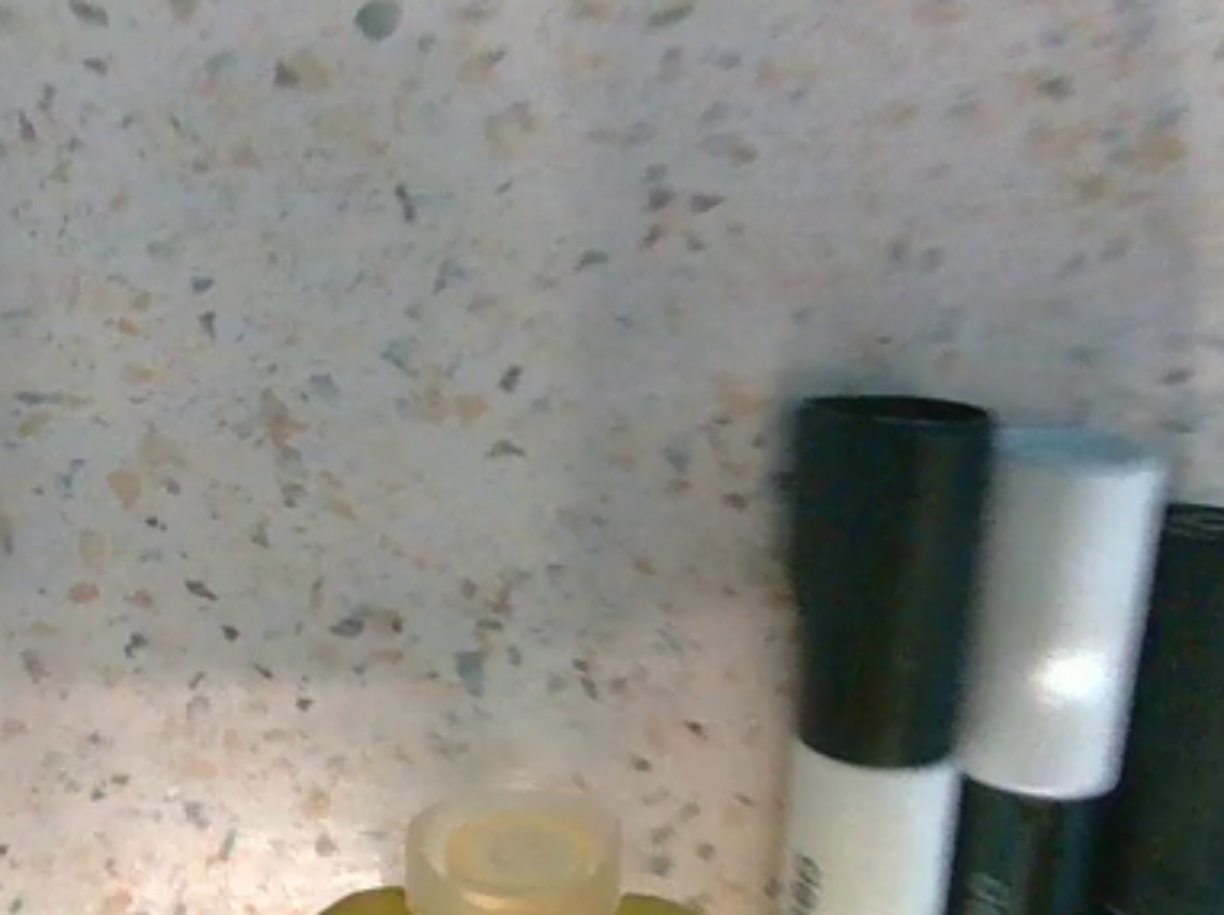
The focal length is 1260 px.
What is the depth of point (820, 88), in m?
0.107
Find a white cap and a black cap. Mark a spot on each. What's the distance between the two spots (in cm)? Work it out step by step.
White cap: at (1077, 492), depth ≈ 10.5 cm
Black cap: at (1177, 813), depth ≈ 11.5 cm
Offset across the image ≈ 3.3 cm
Depth offset = 11.5 - 10.5 = 1.0 cm
Straight-line distance = √(offset across the image² + depth offset²) = √(3.3² + 1.0²) = 3.4 cm
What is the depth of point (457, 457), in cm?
11.1
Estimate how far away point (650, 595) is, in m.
0.117
